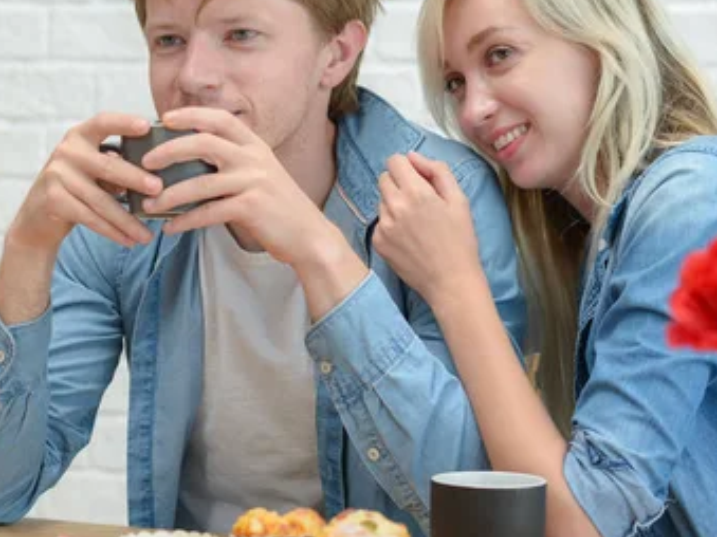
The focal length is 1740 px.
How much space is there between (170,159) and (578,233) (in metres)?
0.49

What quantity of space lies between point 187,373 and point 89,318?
0.13 meters

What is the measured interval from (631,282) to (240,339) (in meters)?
0.47

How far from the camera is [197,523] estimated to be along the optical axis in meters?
1.77

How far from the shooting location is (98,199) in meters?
1.51

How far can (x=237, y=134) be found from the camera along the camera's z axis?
1.49m

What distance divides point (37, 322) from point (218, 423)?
0.80 ft

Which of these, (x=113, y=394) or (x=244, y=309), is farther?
(x=113, y=394)

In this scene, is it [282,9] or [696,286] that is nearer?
[696,286]

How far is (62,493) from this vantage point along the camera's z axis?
9.00ft

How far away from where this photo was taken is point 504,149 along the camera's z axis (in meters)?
1.70

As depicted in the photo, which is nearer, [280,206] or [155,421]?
[280,206]

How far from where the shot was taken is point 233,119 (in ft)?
4.89

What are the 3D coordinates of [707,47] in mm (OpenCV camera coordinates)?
(480, -304, 2414)

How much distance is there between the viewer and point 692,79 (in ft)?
5.54

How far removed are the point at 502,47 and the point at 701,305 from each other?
0.85m

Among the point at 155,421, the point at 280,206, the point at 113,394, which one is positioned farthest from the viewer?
the point at 113,394

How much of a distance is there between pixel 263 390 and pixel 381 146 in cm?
28

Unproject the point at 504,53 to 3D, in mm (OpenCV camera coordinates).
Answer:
(139, -205, 1669)

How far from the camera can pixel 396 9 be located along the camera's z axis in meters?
2.56

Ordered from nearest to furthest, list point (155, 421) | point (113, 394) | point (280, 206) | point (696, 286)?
point (696, 286) < point (280, 206) < point (155, 421) < point (113, 394)

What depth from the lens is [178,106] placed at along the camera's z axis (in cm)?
169

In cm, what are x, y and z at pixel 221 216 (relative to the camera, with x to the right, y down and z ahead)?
(-12, -4, 147)
